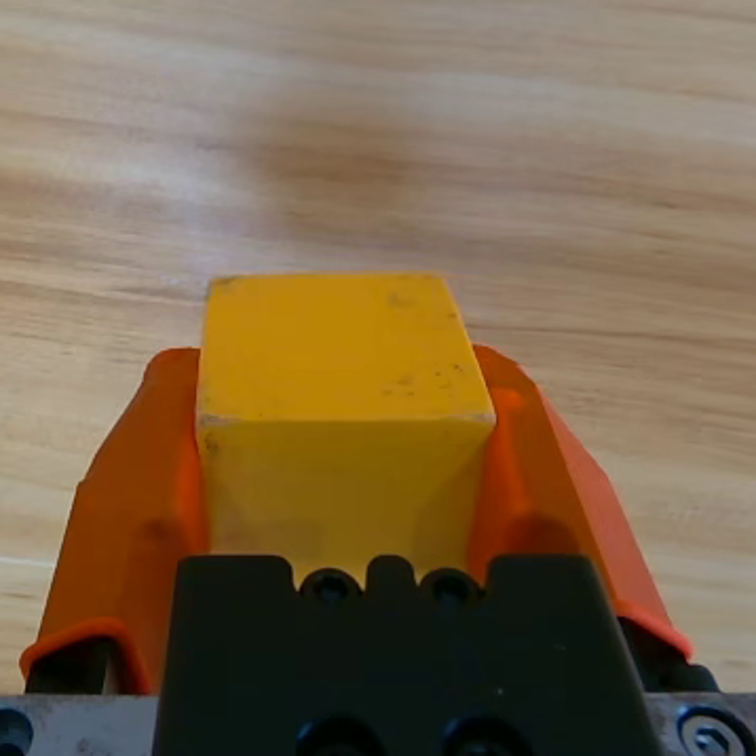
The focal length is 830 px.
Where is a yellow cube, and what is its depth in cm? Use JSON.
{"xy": [345, 408], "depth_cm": 12.0}
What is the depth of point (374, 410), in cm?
11.9
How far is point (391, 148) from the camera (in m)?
0.207
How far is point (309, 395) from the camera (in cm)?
12.2
